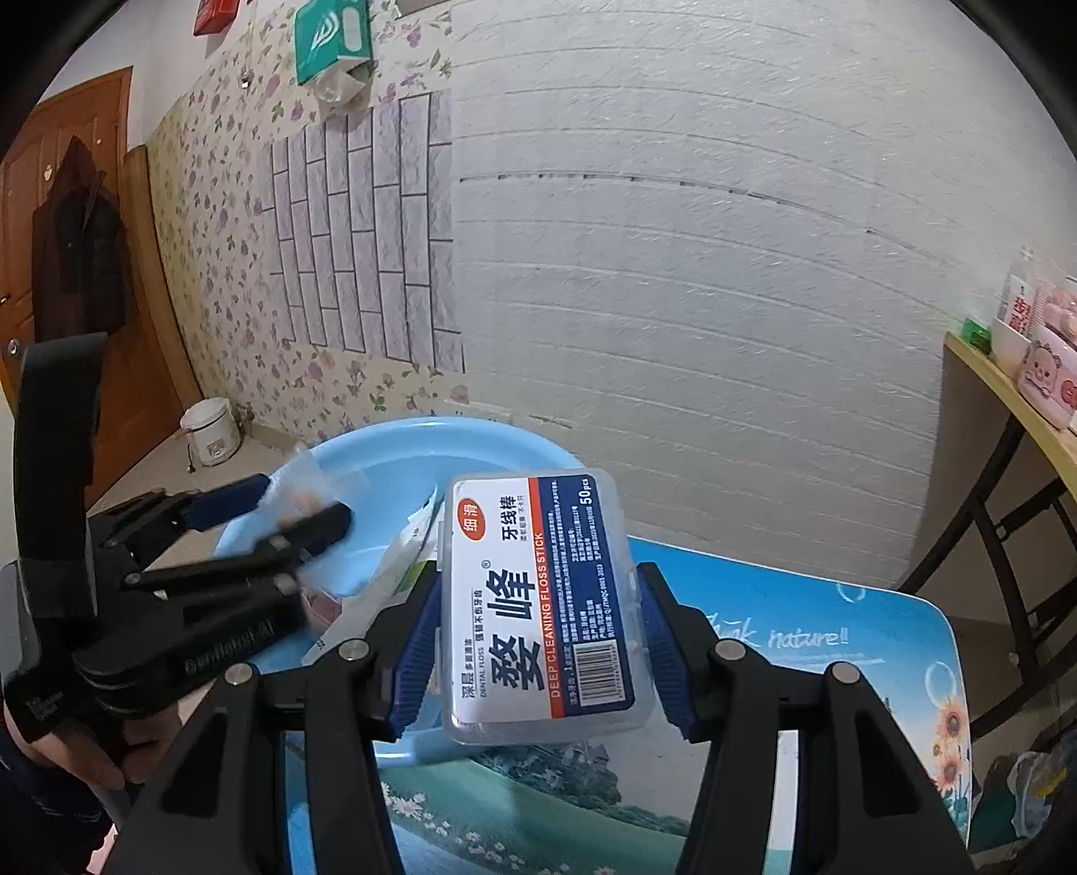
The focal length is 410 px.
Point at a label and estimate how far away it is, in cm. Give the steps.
Pixel: (536, 612)
Edge pixels: (451, 603), (617, 593)
Size in the image = √((617 − 451)² + (603 − 593)²) = 166 px
Actual size ≈ 4.3 cm
Depth = focal length × actual size ÷ size in the image = 410 × 4.3 ÷ 166 = 10.6 cm
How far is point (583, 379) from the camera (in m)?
0.756
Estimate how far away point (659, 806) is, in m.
0.170
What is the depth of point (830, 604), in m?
0.278
